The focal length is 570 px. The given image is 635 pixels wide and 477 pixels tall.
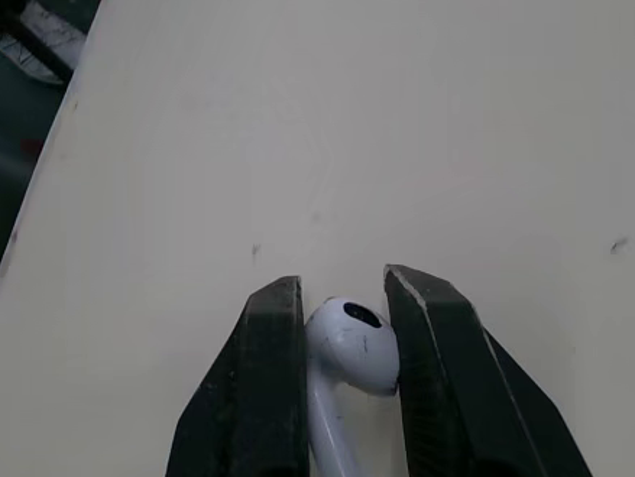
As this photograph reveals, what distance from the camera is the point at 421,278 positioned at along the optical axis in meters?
0.09

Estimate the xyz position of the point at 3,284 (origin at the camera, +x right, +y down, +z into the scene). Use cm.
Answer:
(-6.8, 1.0, 12.1)

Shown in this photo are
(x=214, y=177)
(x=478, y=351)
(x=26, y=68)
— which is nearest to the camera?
(x=478, y=351)

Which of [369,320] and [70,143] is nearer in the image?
[369,320]

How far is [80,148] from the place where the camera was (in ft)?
0.42

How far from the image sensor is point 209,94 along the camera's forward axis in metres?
0.13

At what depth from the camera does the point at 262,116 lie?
0.13 meters

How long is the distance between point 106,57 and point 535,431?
0.12m

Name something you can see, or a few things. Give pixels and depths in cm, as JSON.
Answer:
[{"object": "earbud", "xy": [353, 344], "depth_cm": 8.3}]

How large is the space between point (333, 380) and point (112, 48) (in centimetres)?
9.8

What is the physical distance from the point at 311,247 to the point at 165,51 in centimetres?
6.1

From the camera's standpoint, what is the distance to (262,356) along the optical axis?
2.83 inches

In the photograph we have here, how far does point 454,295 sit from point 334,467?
30 millimetres

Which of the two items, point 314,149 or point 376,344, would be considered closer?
point 376,344

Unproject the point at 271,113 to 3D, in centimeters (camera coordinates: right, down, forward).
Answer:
(-1.1, -2.9, 13.0)

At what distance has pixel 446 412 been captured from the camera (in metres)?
0.07

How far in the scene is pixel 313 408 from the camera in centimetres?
8.2

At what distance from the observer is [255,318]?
78mm
